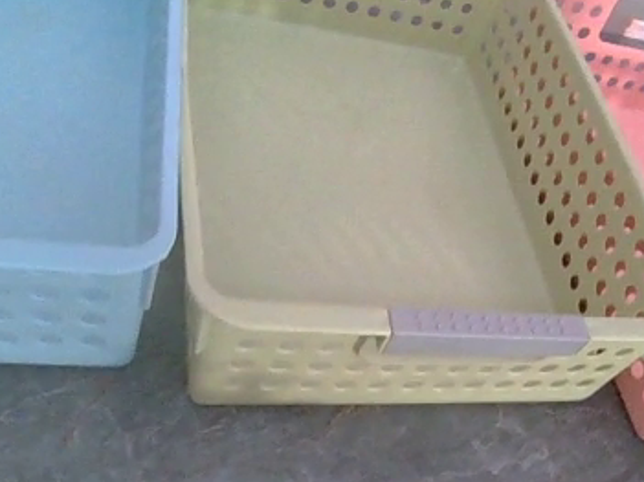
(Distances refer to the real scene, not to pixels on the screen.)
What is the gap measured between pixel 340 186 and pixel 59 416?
0.185 meters

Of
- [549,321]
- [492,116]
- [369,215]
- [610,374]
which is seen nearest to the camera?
[549,321]

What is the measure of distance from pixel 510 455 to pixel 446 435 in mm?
32

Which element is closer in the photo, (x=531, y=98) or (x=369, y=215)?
(x=369, y=215)

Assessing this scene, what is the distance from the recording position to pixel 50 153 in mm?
352

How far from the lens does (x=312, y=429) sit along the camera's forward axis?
29.8cm

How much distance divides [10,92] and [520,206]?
0.272 meters

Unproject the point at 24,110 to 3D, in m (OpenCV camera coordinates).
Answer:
(-0.139, -0.060, 0.365)

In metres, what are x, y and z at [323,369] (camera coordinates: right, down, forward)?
(0.001, 0.049, 0.272)

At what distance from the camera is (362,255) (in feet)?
1.194

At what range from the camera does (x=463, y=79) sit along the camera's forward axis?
48.7cm

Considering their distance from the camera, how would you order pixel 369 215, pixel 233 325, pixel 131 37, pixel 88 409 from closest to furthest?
pixel 233 325 < pixel 88 409 < pixel 369 215 < pixel 131 37

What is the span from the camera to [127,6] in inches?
17.19

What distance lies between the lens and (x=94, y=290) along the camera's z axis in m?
0.239

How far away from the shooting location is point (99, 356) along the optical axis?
0.280 meters

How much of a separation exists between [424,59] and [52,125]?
0.797 feet

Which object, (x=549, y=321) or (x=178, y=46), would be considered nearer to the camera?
(x=549, y=321)

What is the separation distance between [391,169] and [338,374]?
16.5 cm

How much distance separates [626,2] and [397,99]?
0.554 feet

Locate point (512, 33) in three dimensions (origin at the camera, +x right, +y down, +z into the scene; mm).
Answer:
(118, -128, 451)

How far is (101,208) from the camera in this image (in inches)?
13.33

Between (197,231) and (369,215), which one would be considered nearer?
(197,231)

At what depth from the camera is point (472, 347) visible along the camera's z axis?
0.825ft
